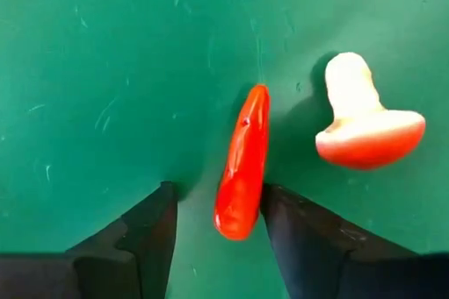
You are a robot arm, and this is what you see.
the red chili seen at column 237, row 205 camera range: 9.9 cm.
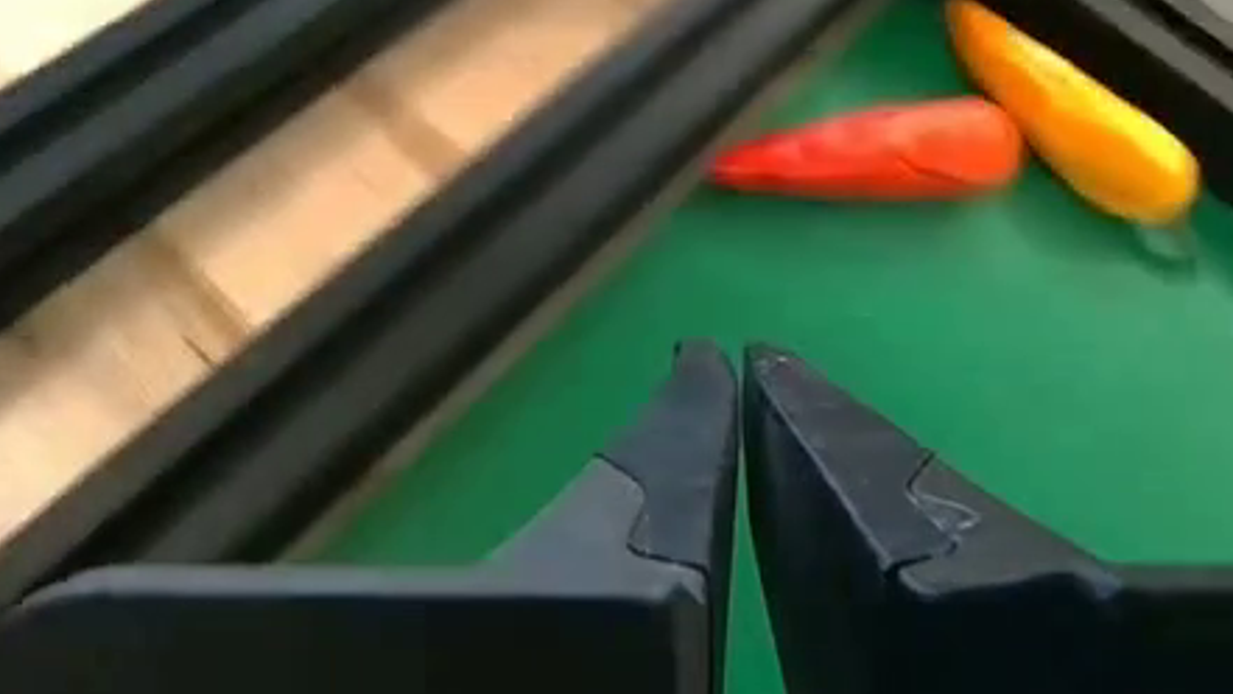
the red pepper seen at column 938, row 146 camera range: 15.8 cm.
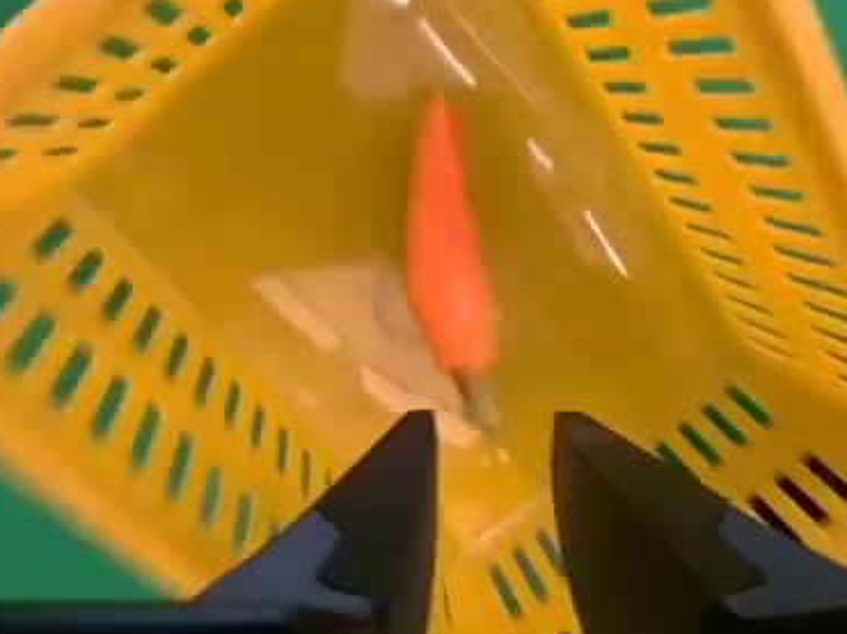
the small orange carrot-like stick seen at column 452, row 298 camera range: 14.6 cm.
